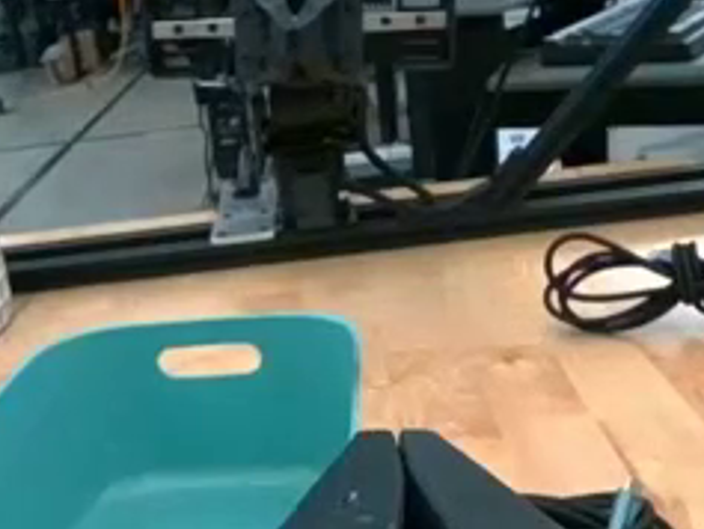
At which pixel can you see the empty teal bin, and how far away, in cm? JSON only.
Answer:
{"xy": [114, 503], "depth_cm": 43.8}

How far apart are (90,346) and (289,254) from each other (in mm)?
343

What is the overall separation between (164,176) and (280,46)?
443.1 cm

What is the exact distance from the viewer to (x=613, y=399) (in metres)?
0.503

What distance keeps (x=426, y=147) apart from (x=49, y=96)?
5.520 m

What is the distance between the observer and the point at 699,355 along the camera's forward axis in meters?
0.542

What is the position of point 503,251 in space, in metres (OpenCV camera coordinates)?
(0.114, -0.009, 0.744)

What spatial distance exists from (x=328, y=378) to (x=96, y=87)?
20.356 feet

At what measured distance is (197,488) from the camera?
0.449 m

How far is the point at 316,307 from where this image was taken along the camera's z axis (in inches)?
26.44

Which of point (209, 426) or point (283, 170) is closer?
point (209, 426)

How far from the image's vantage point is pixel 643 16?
750mm

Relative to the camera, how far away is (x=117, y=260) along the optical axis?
767 mm

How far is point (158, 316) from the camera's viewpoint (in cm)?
68.3

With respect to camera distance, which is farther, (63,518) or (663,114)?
(663,114)

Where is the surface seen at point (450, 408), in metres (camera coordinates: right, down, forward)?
(0.051, 0.077, 0.513)

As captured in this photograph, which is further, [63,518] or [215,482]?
[215,482]

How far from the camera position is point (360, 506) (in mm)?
82
